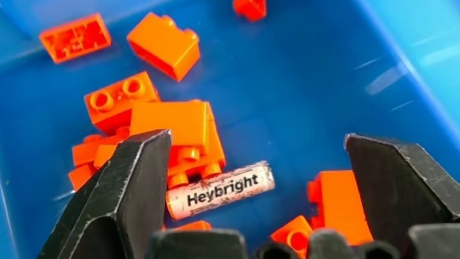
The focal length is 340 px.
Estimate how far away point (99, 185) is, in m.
0.07
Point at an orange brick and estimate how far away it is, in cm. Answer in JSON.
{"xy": [169, 48], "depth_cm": 16.4}
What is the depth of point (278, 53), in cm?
17.7
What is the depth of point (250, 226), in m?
0.15
